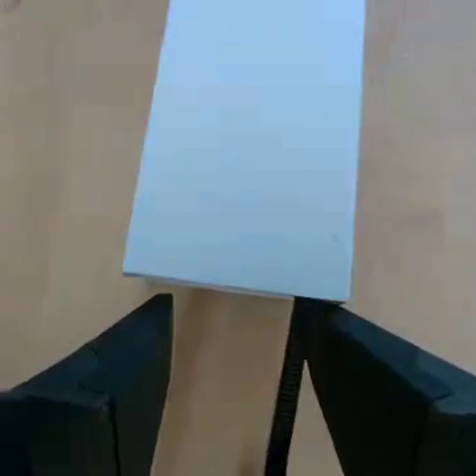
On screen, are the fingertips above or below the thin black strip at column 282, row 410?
Above.
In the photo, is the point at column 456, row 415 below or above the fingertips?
Below.
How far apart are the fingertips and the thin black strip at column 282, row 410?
5 centimetres.
